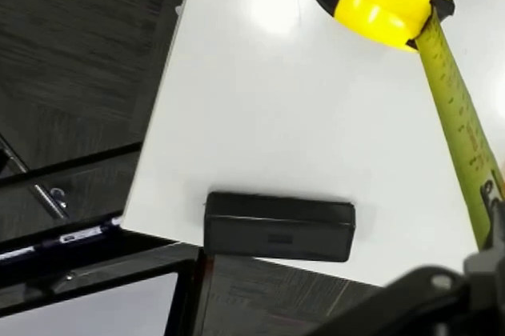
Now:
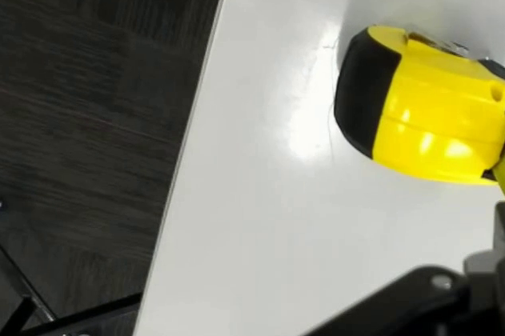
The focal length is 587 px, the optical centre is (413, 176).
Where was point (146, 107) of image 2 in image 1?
out of view
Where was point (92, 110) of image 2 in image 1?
out of view
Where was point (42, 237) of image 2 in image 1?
[10, 92]
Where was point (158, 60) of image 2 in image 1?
out of view
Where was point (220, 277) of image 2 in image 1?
[213, 106]
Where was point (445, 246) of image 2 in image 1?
[385, 93]
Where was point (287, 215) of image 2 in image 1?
[266, 61]
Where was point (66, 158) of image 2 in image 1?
[31, 15]
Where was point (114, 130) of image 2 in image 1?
out of view
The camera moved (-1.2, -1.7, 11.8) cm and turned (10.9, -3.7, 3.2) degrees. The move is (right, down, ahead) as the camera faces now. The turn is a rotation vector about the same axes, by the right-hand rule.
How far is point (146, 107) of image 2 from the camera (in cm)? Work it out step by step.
In image 1: out of view, so can't triangulate
Depth by eye ≈ 138.4 cm
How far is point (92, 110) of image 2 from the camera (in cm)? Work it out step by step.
In image 1: out of view, so can't triangulate
Depth by eye ≈ 137.9 cm
